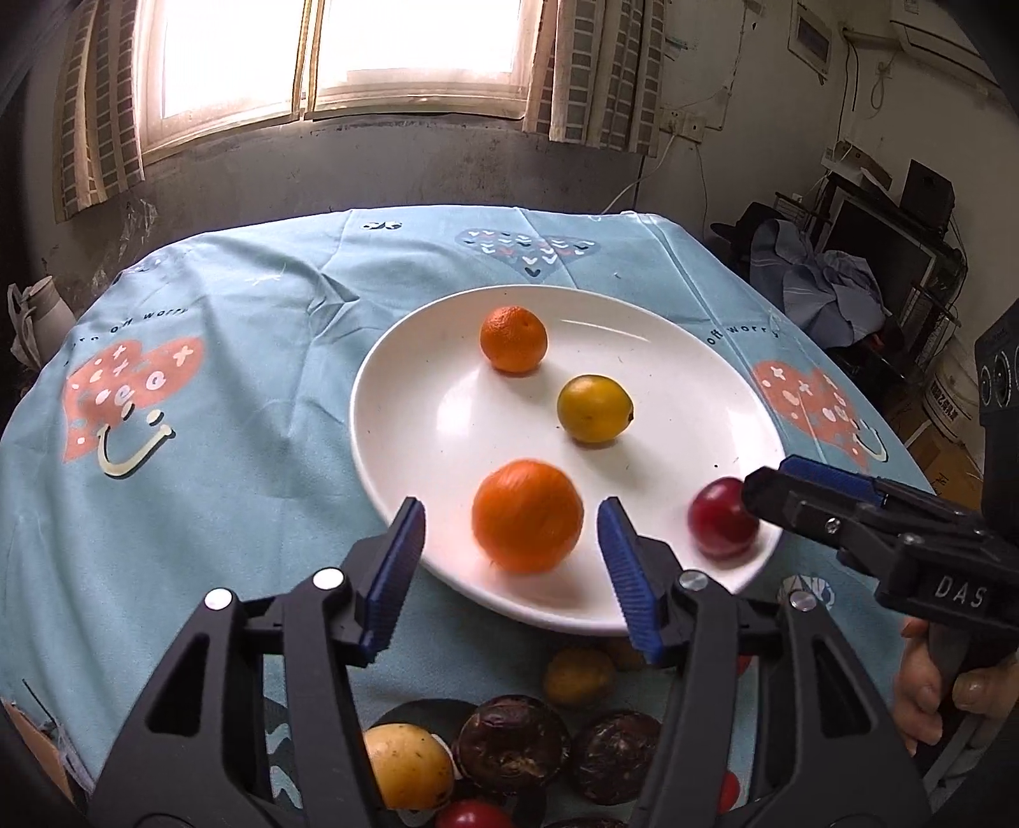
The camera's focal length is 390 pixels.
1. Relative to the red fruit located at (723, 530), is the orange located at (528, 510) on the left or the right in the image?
left
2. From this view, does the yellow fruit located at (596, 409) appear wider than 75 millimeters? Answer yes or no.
no
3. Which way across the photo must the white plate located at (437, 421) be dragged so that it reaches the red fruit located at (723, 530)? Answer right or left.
right
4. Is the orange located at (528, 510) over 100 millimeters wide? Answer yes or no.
no
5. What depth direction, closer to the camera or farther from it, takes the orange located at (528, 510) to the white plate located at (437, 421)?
farther
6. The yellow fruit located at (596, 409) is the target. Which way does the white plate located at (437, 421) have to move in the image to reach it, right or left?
right
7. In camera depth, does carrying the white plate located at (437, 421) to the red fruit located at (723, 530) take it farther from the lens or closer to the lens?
closer
